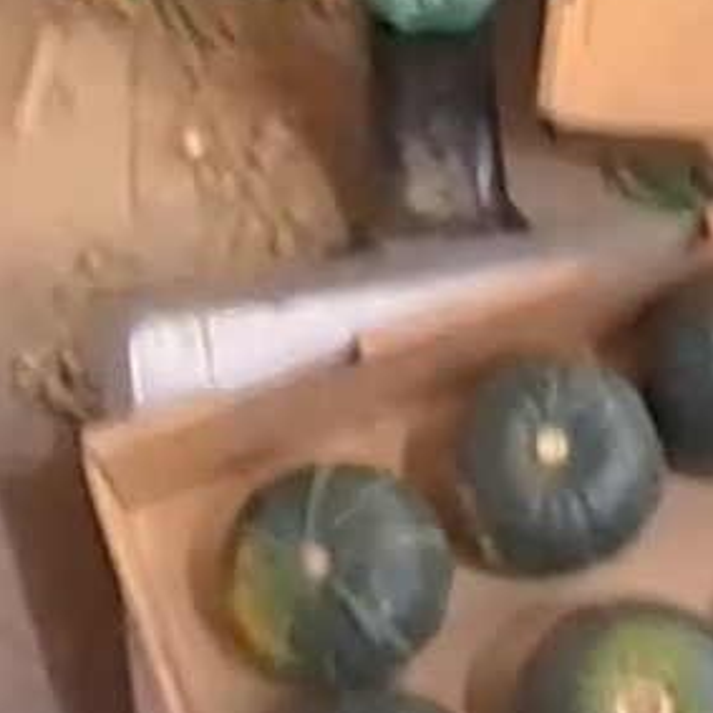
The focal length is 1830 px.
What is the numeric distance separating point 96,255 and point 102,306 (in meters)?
0.026

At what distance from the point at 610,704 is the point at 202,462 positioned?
177 mm

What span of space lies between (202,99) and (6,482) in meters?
0.211

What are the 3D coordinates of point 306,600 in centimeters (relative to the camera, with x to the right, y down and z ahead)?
(-1.8, 8.7, 65.0)

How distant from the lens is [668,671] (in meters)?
0.630

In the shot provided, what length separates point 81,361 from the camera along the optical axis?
84.0 centimetres

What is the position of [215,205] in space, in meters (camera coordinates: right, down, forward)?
(-0.066, -0.070, 0.870)

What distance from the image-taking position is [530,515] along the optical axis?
66.1 cm

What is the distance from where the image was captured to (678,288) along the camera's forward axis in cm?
69.2

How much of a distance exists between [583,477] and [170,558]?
16.8cm

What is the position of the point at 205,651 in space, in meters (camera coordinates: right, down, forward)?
(-0.059, 0.114, 0.704)

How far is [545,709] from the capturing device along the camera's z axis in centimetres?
63.9

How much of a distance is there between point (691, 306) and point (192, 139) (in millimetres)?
295

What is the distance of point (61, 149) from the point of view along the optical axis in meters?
0.892

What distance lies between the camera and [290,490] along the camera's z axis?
0.664m

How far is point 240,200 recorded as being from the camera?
2.855ft

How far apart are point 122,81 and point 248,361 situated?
0.710 ft

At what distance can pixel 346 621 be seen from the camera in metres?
0.648
